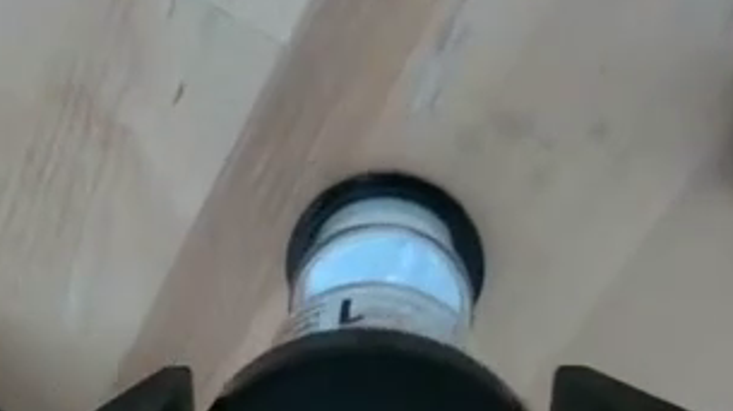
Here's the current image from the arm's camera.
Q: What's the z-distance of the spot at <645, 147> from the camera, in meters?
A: roughly 0.169 m
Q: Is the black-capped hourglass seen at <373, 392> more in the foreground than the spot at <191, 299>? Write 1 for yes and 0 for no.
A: 1
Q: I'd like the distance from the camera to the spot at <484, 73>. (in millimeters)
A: roughly 168 mm
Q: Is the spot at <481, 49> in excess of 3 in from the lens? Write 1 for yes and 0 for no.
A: 1
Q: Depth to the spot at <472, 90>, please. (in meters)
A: roughly 0.169 m
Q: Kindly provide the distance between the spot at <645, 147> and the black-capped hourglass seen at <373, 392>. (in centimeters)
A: roughly 10.8 cm
